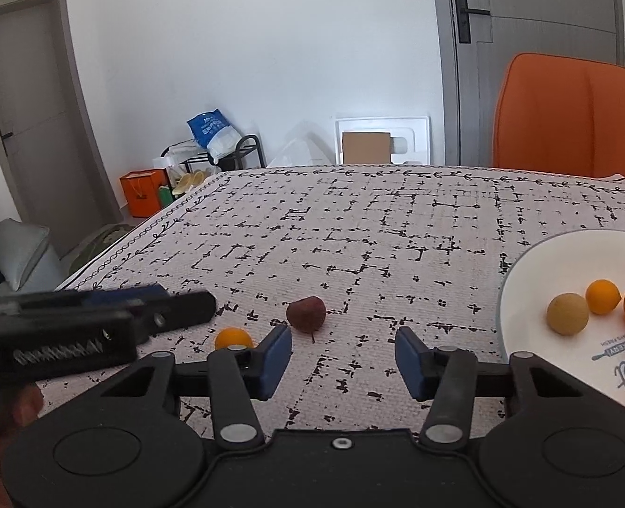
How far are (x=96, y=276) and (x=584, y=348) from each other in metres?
0.449

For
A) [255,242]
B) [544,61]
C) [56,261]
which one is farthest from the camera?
[56,261]

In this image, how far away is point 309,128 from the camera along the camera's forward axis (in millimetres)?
1750

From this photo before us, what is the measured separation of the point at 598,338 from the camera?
0.158 m

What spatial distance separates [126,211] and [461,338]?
112.43 inches

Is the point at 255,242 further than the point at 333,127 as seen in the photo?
No

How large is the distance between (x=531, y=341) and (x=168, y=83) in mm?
2327

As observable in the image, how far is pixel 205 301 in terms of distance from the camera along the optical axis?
17.1 centimetres

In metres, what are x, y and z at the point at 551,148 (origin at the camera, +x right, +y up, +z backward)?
(0.438, 0.197, -0.517)

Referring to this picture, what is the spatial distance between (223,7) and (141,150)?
4.034 feet

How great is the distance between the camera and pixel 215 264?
1.029 feet

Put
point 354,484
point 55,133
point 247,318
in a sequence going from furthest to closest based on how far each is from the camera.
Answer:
point 55,133, point 247,318, point 354,484

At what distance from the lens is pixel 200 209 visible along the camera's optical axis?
1.452 feet

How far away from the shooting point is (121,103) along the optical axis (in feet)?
6.971

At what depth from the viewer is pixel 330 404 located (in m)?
0.178

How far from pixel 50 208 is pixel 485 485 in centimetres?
277.5

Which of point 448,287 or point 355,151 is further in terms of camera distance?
point 355,151

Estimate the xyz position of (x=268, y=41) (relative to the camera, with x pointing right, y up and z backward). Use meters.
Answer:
(-0.247, 1.086, -1.558)

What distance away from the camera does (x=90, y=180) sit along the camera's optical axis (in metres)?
2.286

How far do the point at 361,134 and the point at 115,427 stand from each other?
5.541ft

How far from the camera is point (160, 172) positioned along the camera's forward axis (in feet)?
6.957

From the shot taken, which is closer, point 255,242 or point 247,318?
point 247,318

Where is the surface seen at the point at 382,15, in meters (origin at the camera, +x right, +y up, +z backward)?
(0.291, 1.074, -1.288)
